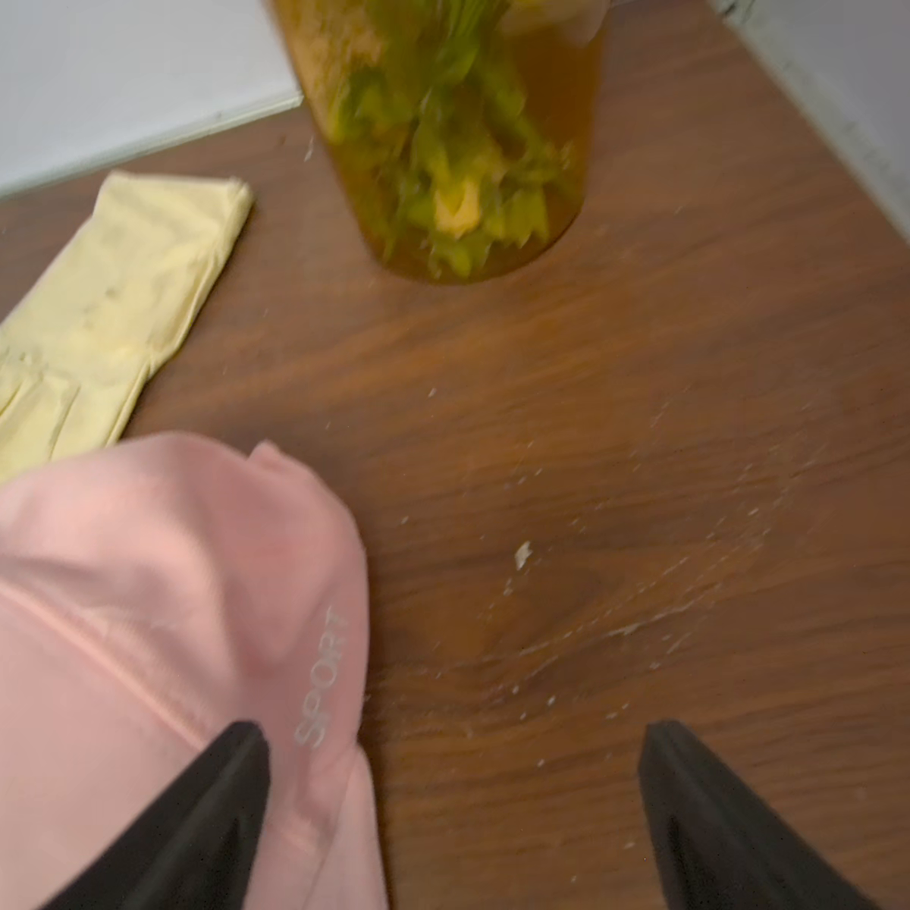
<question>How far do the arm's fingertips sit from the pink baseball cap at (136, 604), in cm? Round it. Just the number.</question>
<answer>10</answer>
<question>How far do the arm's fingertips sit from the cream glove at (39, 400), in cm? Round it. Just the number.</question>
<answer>32</answer>
